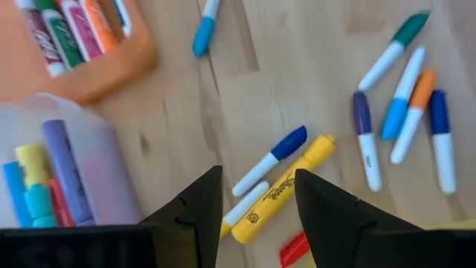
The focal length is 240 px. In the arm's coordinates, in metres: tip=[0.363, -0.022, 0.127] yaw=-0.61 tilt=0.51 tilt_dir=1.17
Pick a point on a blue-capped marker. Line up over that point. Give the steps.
Blue-capped marker: pixel (270, 159)
Where the gripper would land: (265, 175)
Offset right in the picture ≈ 0.005 m
Offset up in the picture ≈ 0.014 m
Picture right, in the arm's axes = (cos(yaw), sin(yaw)) = (cos(-0.61), sin(-0.61)) = (0.820, -0.573)
Picture up, in the arm's axes = (-sin(yaw), cos(yaw)) = (0.573, 0.820)
Move = offset right × picture right + offset up × picture up = 0.005 × (0.820, -0.573) + 0.014 × (0.573, 0.820) = (0.012, 0.009) m
Target = tip + move = (0.363, -0.022) + (0.012, 0.009) = (0.375, -0.013) m
Distance to move = √(0.012² + 0.009²) = 0.015 m
Lined up before moving (within 0.02 m)? 0.015 < 0.02, so yes
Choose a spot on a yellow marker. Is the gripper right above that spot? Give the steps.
Yellow marker: pixel (286, 188)
Where the gripper would land: (265, 175)
Offset right in the picture ≈ 0.019 m
Offset up in the picture ≈ -0.011 m
Picture right, in the arm's axes = (cos(yaw), sin(yaw)) = (cos(-0.61), sin(-0.61)) = (0.820, -0.573)
Picture up, in the arm's axes = (-sin(yaw), cos(yaw)) = (0.573, 0.820)
Move = offset right × picture right + offset up × picture up = 0.019 × (0.820, -0.573) + (-0.011) × (0.573, 0.820) = (0.009, -0.020) m
Target = tip + move = (0.363, -0.022) + (0.009, -0.020) = (0.372, -0.042) m
Distance to move = √(0.009² + (-0.020)²) = 0.022 m
Lined up (within 0.02 m)? 0.022 ≥ 0.02, so no
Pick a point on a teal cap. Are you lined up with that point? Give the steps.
Teal cap: pixel (410, 30)
Where the gripper would land: (265, 175)
Offset right in the picture ≈ 0.130 m
Offset up in the picture ≈ 0.127 m
Picture right, in the arm's axes = (cos(yaw), sin(yaw)) = (cos(-0.61), sin(-0.61)) = (0.820, -0.573)
Picture up, in the arm's axes = (-sin(yaw), cos(yaw)) = (0.573, 0.820)
Move = offset right × picture right + offset up × picture up = 0.130 × (0.820, -0.573) + 0.127 × (0.573, 0.820) = (0.179, 0.030) m
Target = tip + move = (0.363, -0.022) + (0.179, 0.030) = (0.542, 0.008) m
Distance to move = √(0.179² + 0.030²) = 0.181 m
Lined up (within 0.02 m)? 0.181 ≥ 0.02, so no
